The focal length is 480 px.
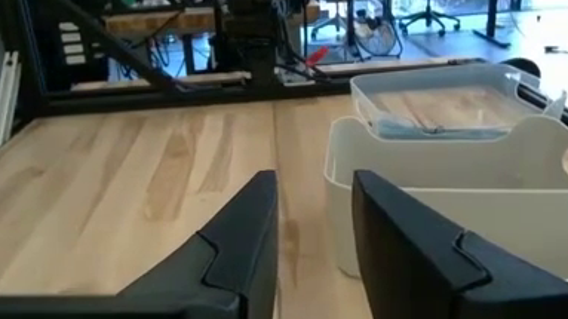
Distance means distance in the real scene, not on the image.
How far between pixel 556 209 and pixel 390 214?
0.913 ft

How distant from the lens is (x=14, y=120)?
712 millimetres

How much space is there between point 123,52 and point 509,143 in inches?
21.09

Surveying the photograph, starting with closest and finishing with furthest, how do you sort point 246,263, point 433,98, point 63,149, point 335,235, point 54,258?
point 246,263, point 335,235, point 54,258, point 63,149, point 433,98

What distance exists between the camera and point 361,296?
0.35 meters

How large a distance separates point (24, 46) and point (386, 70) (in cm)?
56.5

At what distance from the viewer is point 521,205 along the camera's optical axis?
0.31m

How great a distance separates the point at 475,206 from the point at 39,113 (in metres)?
0.66

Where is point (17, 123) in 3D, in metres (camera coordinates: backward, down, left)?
(-0.708, -0.053, 0.395)

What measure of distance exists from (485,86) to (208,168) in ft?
1.49

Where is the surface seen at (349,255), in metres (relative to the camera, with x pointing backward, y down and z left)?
(-0.360, 0.069, -0.047)

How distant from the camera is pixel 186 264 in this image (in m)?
0.07

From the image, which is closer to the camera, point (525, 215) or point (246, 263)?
point (246, 263)

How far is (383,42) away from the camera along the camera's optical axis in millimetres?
3913

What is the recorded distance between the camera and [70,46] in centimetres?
176.5

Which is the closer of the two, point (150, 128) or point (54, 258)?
point (54, 258)

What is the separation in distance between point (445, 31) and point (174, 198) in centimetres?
473.6

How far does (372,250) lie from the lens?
0.09m

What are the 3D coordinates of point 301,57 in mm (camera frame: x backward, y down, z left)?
(-761, -163, -28)

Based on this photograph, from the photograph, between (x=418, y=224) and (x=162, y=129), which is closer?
(x=418, y=224)

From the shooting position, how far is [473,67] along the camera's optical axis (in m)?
0.75

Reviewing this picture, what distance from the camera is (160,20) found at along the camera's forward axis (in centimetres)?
167.4

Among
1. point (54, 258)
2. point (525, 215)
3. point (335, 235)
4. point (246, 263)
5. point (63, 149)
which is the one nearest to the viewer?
point (246, 263)
